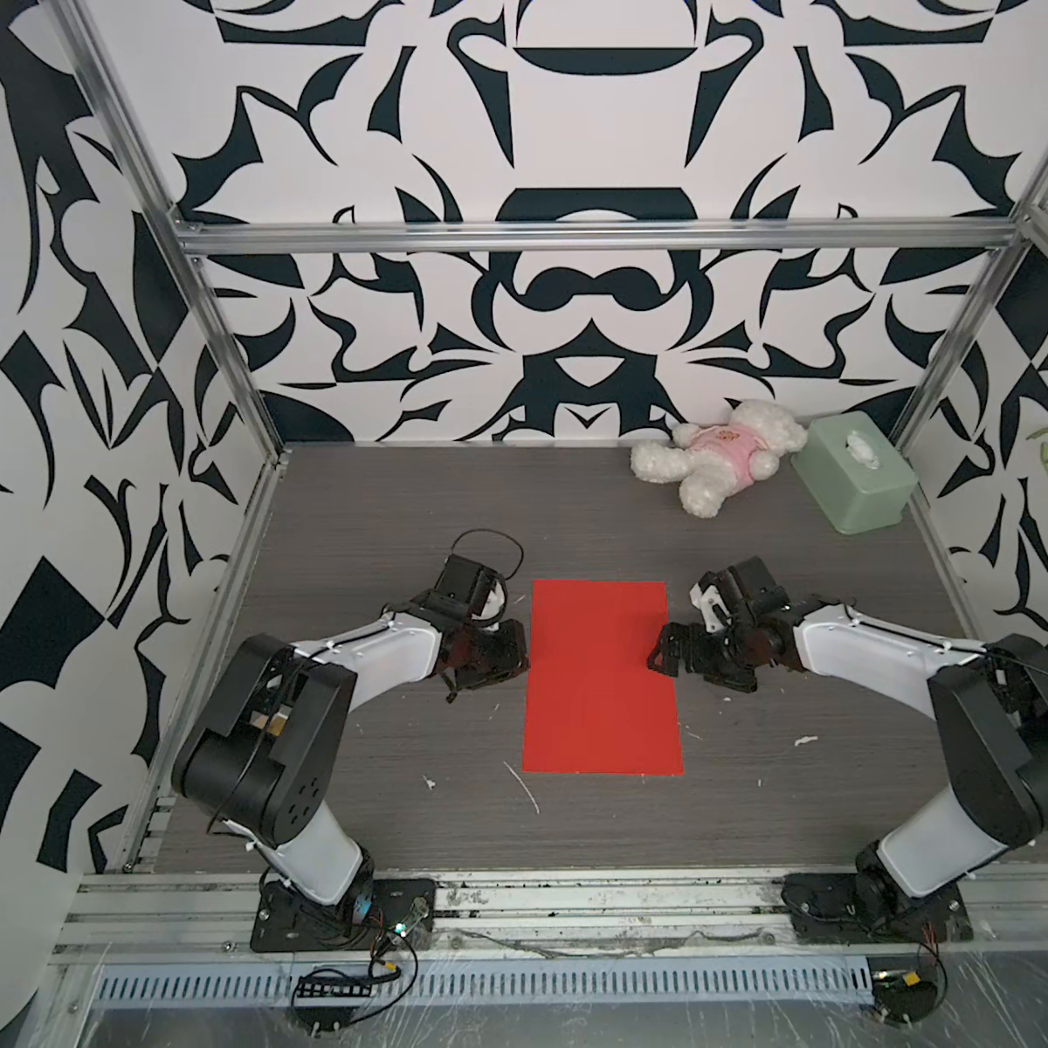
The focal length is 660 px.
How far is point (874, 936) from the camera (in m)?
0.733
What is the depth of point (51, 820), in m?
0.727
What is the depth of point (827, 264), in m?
0.999
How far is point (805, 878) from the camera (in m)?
0.768
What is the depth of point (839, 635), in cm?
61.9
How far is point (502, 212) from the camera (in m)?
0.930
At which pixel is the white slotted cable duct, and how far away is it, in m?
(509, 983), 0.717 m
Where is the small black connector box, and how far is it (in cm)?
(898, 992), 73.0 cm
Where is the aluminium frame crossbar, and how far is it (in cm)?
(984, 233), 94.5 cm
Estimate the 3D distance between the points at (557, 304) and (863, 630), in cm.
67.9
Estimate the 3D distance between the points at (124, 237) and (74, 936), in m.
0.849
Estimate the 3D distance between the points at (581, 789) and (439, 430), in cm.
68.7
